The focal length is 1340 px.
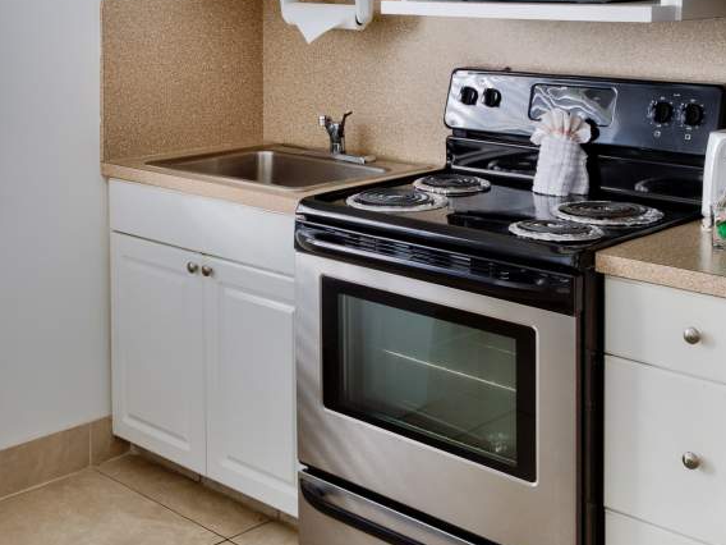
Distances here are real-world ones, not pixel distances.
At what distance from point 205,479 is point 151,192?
0.81 metres

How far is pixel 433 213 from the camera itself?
296 centimetres

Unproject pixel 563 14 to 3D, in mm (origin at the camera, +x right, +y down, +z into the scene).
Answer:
(423, -549, 2877)

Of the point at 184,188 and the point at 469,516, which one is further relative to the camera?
the point at 184,188

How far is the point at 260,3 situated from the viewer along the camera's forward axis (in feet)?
13.3

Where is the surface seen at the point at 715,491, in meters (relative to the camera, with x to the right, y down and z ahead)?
(0.63, 0.39, 2.46)

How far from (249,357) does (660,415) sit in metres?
1.20

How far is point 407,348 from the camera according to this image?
288cm

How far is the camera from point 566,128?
314 cm

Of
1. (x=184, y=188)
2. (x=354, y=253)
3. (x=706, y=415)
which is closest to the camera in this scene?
(x=706, y=415)

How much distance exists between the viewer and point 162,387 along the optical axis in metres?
3.68

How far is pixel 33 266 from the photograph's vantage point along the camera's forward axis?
3.64m

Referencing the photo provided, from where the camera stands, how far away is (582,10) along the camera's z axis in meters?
2.84

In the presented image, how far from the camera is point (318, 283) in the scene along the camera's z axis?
10.0 ft

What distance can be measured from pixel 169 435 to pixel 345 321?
92 cm

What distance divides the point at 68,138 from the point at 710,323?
196cm

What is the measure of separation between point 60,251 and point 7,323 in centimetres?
25

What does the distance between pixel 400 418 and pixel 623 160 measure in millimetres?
806

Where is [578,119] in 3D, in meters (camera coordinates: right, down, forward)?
(0.50, -0.36, 3.17)

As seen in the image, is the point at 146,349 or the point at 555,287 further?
the point at 146,349

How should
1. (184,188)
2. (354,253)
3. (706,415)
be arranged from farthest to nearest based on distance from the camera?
(184,188) → (354,253) → (706,415)

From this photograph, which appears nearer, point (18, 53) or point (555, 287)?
point (555, 287)

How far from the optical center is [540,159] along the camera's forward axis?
3185 mm
